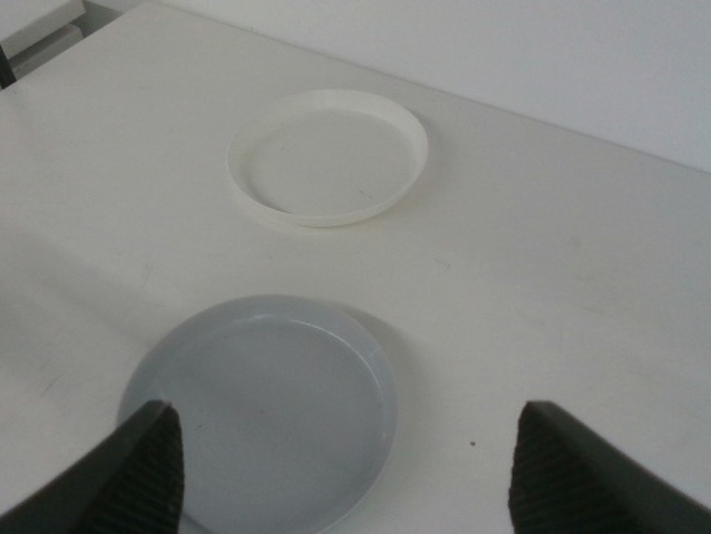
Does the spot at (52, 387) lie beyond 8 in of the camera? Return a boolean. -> True
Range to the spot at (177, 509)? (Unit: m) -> 0.111 m.
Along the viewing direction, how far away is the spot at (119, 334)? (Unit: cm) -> 50.8 cm.
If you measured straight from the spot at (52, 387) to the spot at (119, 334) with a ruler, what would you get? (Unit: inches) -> 2.4 in.
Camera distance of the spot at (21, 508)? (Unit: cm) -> 7.8 cm.
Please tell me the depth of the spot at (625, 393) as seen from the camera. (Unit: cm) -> 45.8 cm.
